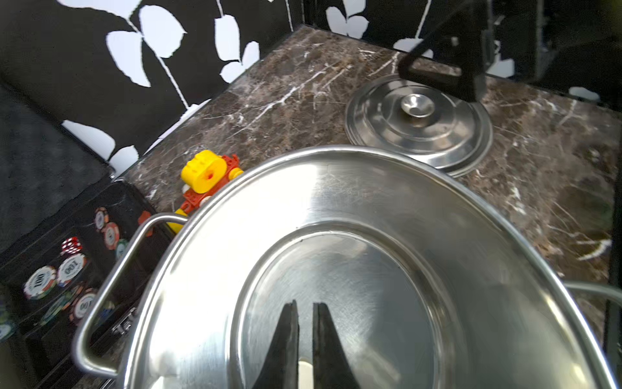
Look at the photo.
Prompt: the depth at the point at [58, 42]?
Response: about 12.3 in

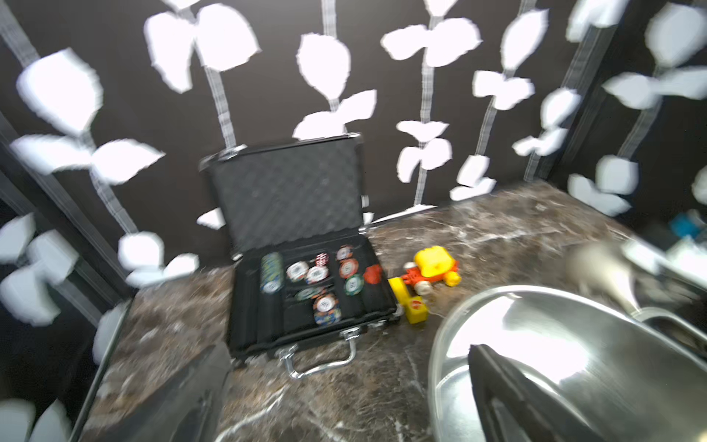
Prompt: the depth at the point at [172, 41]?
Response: about 14.3 in

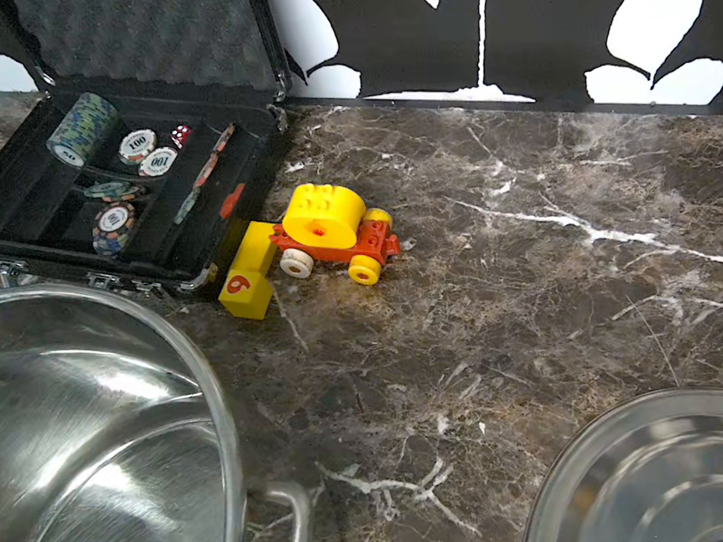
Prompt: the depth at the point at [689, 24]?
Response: about 16.6 in

